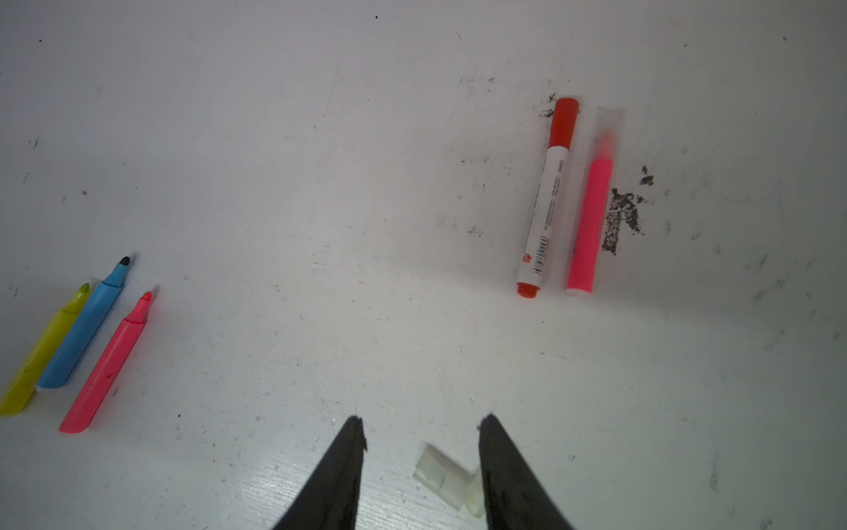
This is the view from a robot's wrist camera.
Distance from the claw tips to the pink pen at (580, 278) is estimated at 6.2 inches.
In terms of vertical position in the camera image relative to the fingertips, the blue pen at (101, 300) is further up.
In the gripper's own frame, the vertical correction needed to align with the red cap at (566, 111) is 3.2 inches up.
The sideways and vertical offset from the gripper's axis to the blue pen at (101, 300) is 11.0 inches left and 2.4 inches down.
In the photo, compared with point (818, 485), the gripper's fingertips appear higher.
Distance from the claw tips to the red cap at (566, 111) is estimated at 9.1 inches.
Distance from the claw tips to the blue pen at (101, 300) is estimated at 12.9 inches.
